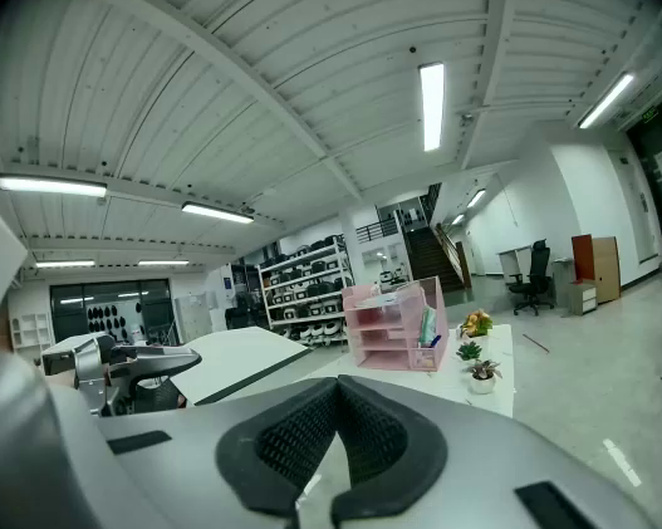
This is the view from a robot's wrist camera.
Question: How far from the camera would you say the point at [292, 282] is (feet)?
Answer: 13.0 feet.

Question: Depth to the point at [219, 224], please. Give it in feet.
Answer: 11.9 feet.

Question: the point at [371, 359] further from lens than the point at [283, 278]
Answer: No.

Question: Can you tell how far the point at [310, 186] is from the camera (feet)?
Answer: 10.6 feet.

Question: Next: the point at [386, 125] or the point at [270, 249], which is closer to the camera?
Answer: The point at [386, 125].

